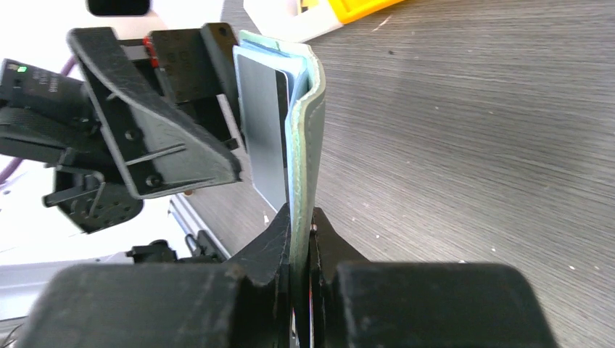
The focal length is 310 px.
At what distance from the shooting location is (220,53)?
0.736 feet

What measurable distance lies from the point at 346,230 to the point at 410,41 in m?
0.198

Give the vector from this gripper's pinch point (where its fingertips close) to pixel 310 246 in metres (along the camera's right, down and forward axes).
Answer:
(0.003, 0.004, -0.057)

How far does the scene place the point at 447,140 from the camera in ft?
0.853

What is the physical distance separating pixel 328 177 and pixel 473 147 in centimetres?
16.3

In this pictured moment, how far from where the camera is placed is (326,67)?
0.376m

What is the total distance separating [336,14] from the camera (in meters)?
0.311

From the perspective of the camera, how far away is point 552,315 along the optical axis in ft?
0.659

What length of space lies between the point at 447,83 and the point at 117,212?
1.065ft

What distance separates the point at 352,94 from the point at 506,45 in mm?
150

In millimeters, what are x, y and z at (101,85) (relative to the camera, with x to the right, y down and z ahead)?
(-118, -50, 176)

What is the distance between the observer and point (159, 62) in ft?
0.684

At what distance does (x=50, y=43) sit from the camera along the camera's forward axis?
54.1 centimetres

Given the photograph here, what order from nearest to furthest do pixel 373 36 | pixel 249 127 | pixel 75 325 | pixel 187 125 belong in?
pixel 75 325 < pixel 187 125 < pixel 249 127 < pixel 373 36

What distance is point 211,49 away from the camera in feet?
0.753

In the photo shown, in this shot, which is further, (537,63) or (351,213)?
(351,213)

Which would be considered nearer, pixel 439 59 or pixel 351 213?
pixel 439 59

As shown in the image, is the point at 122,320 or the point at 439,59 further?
the point at 439,59

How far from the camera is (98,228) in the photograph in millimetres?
305

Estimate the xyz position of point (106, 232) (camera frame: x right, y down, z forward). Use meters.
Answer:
(-0.461, 0.130, 0.708)

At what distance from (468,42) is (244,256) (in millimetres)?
257

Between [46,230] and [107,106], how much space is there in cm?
18.8

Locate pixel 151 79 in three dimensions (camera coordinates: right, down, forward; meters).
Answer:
(-0.108, -0.066, 0.214)

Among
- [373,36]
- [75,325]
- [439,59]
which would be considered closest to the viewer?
[75,325]

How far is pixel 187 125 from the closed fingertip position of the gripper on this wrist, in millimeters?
75

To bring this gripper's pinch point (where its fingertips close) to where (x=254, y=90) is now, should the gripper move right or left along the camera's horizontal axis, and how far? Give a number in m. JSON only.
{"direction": "left", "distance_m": 0.026}

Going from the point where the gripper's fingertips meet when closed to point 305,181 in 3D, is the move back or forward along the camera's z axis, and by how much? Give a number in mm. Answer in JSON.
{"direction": "back", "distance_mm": 57}
